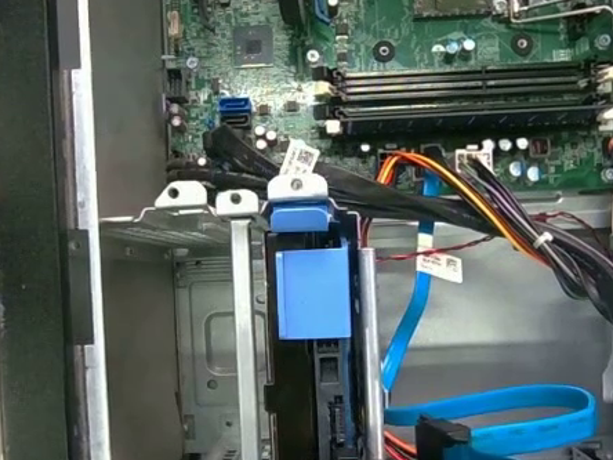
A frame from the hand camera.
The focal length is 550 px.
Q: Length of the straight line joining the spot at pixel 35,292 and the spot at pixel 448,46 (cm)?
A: ~24 centimeters
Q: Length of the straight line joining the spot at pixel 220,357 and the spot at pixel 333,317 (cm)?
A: ~17 centimeters
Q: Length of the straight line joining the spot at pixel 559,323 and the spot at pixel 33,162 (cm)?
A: ~28 centimeters
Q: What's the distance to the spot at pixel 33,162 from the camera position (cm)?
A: ~15 centimeters
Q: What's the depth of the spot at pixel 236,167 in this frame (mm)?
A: ~259 millimeters
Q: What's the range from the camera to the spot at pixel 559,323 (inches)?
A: ~12 inches
